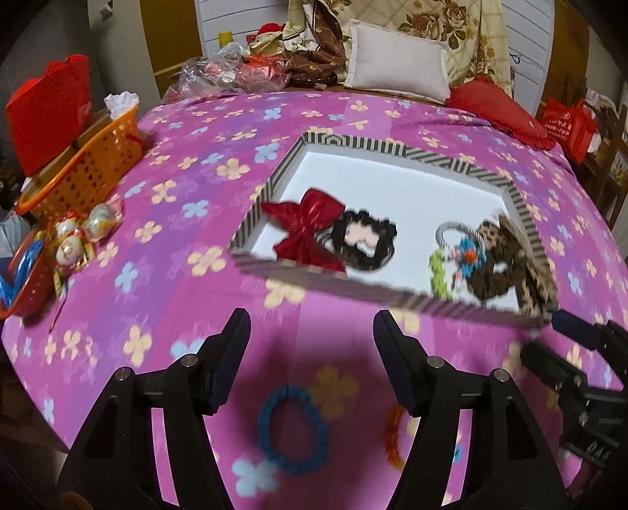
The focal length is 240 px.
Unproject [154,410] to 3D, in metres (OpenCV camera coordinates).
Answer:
(-0.132, 0.130, 0.141)

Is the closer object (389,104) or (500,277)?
(500,277)

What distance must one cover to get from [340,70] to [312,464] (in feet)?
3.260

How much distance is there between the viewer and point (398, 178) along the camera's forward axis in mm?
299

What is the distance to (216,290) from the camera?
8.32 inches

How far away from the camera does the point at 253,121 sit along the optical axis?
0.440 m

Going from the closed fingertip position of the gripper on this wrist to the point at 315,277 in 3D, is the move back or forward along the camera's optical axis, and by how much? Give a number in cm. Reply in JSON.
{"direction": "forward", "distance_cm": 5.5}

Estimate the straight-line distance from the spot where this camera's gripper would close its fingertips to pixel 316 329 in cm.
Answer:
6.3

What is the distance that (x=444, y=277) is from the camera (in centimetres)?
20.8

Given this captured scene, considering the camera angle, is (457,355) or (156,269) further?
(156,269)

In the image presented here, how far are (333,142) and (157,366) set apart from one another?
1.130 feet

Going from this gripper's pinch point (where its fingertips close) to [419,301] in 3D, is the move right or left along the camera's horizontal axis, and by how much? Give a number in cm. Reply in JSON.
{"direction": "right", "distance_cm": 8.4}

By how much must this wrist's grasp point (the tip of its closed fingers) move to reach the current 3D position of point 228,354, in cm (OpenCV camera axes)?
(-3.1, 0.3, -4.6)

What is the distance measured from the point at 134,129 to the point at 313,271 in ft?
1.561

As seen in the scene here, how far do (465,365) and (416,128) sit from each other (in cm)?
43.6

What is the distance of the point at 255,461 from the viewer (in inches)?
4.90

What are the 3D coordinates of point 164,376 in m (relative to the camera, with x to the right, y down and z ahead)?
(-0.049, 0.040, 0.063)

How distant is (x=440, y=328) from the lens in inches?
7.14

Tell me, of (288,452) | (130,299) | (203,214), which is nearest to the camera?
(288,452)

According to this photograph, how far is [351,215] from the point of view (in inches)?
9.33

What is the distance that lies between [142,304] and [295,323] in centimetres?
16.2

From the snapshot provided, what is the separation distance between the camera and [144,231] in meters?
0.263

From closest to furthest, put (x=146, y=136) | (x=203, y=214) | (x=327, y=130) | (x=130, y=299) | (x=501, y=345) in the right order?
(x=501, y=345), (x=130, y=299), (x=203, y=214), (x=327, y=130), (x=146, y=136)

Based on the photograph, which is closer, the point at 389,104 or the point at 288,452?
the point at 288,452

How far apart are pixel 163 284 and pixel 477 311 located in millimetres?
296

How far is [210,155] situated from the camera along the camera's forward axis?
364 mm

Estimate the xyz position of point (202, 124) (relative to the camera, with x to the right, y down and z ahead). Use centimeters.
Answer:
(-25.3, -31.1, 46.5)
